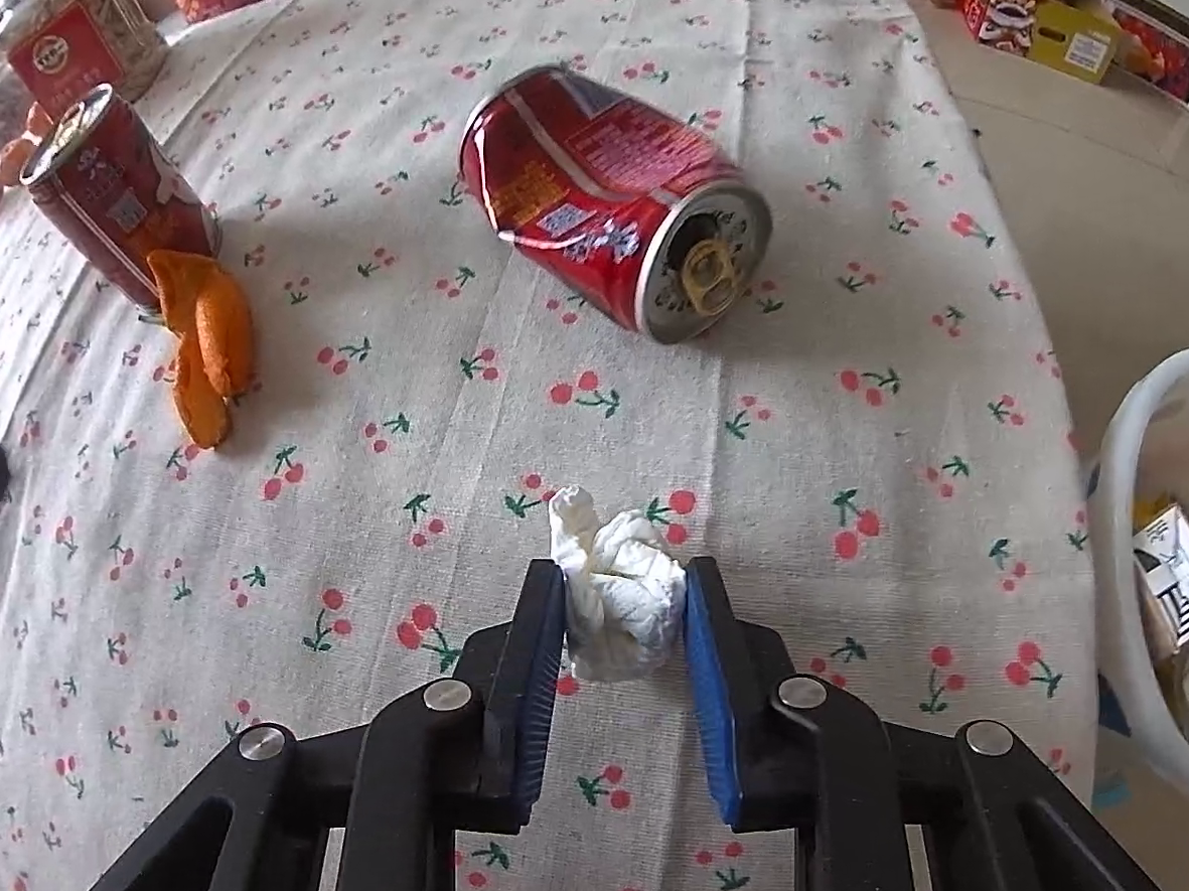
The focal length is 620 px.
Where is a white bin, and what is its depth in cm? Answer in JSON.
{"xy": [1124, 438], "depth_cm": 16.5}
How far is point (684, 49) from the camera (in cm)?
23.4
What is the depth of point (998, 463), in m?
0.153
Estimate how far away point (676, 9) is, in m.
0.253
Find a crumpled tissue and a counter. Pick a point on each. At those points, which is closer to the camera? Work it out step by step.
Crumpled tissue: pixel (620, 597), depth ≈ 11.6 cm
Counter: pixel (420, 13), depth ≈ 27.4 cm
Compare the depths: 11.6 < 27.4
Closer to the camera: crumpled tissue
